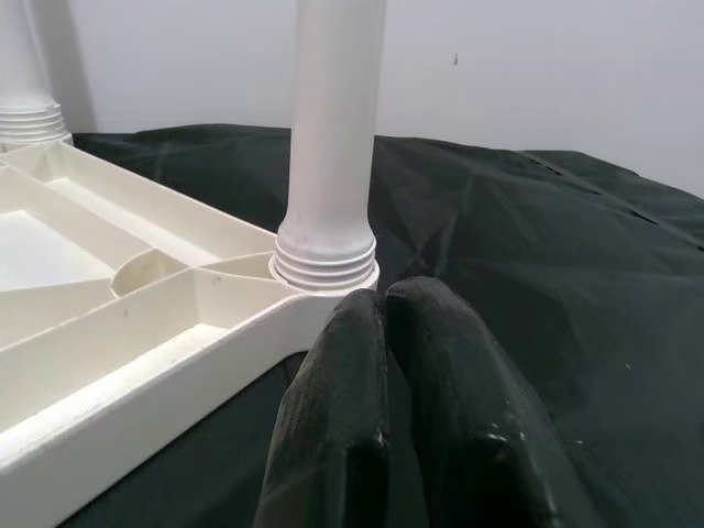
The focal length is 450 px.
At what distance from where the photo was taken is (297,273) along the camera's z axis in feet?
0.698

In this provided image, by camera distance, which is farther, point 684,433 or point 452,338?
point 684,433

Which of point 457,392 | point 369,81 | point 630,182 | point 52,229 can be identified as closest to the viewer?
point 457,392

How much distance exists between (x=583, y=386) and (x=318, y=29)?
7.45 inches

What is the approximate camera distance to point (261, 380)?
0.636 ft

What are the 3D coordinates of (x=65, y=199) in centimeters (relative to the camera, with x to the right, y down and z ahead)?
(-18.7, -3.9, 28.9)

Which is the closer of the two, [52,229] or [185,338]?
[185,338]

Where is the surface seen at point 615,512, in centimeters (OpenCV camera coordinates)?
(9.2, 8.7, 15.0)

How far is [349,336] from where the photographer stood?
72 mm

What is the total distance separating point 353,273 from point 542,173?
35.9 centimetres

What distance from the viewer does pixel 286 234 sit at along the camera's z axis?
211mm

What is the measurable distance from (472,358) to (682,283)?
0.303 metres

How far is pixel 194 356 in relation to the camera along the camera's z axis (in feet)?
0.515

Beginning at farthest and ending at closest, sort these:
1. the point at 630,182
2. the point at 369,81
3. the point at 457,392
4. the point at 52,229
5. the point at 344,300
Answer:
the point at 630,182 → the point at 52,229 → the point at 369,81 → the point at 344,300 → the point at 457,392

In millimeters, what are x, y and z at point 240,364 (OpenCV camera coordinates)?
(-44, 43, 179)

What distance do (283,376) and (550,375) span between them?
124 millimetres

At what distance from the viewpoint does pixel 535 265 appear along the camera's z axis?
0.971 ft

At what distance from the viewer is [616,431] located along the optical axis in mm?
180

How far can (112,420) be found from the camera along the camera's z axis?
0.453ft

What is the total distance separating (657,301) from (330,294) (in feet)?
0.685

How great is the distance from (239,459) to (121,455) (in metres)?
0.040

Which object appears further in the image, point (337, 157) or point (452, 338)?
point (337, 157)

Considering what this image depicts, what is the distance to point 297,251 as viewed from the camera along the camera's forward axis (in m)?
0.210
